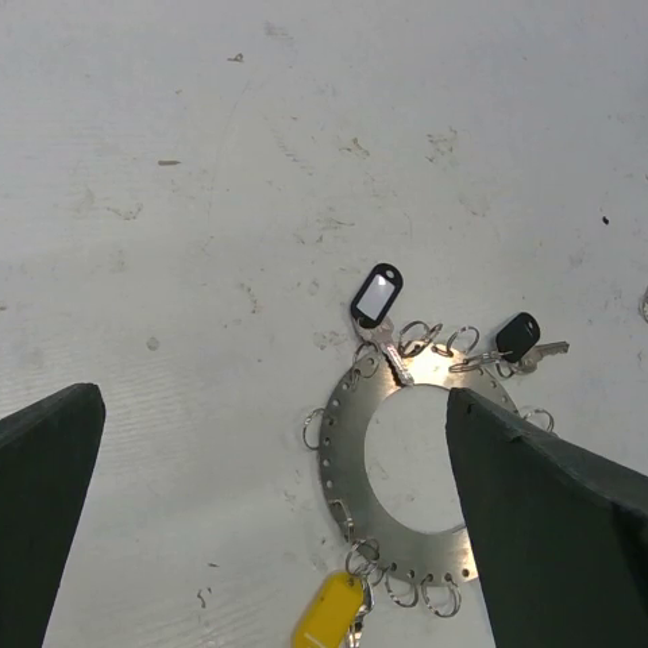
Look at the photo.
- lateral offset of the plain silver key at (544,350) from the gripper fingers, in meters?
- right by 0.171 metres
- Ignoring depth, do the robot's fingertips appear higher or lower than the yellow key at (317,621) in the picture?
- higher
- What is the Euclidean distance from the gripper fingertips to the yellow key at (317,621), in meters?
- 0.195 metres
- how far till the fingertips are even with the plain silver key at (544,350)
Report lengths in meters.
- 0.156 metres
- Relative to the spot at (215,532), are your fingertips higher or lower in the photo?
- higher
